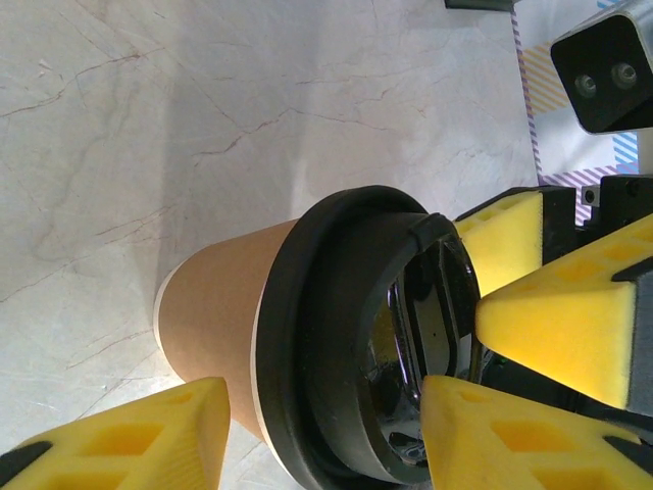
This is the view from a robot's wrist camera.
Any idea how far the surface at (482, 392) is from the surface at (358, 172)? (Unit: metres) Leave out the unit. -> 0.199
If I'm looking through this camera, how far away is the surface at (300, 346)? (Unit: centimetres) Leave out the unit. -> 9.3
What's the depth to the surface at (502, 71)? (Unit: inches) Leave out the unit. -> 17.7
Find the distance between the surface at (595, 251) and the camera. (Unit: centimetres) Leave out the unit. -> 11.4
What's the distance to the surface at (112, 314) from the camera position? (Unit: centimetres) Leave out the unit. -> 15.4
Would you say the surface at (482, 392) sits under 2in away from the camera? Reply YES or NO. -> NO.
